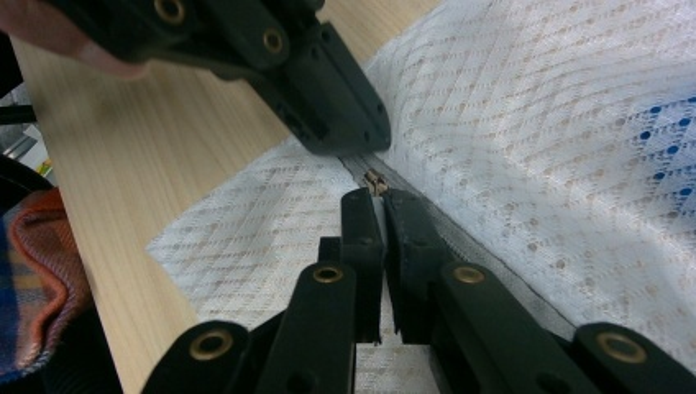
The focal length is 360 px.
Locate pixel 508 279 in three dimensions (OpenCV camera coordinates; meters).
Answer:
(0.045, 0.023, 0.100)

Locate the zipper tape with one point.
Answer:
(508, 279)

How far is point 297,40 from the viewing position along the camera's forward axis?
94mm

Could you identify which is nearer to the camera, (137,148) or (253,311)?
(253,311)

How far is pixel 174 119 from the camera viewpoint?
15.3 cm

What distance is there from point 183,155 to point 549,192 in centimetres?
13.4

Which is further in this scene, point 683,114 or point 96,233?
point 96,233

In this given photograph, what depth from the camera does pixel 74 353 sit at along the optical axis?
14.5 cm

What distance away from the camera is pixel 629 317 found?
89 millimetres

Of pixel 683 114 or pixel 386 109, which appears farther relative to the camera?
pixel 386 109

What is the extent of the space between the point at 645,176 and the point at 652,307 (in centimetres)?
3.3

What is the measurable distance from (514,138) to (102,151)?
0.17m

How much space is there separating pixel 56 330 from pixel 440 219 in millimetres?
145

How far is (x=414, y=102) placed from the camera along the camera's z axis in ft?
0.40

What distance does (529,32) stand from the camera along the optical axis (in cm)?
11.4

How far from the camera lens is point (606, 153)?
9.8 centimetres

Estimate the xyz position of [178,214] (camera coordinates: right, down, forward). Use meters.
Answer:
(-0.067, 0.007, 0.140)

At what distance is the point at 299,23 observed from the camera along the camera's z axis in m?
0.09
